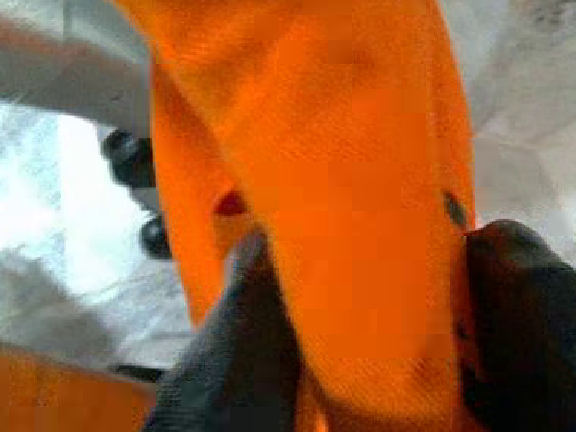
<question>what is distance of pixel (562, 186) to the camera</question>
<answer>93.7 cm</answer>
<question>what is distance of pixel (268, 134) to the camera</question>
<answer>6.8 cm</answer>
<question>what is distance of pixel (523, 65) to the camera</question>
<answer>101.3 cm</answer>
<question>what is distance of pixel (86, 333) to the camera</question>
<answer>93.0 cm</answer>
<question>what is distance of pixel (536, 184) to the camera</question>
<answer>94.1 cm</answer>
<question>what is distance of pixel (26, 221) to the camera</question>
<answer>99.9 cm</answer>
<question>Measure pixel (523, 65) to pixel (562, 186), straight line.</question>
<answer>22.3 cm</answer>
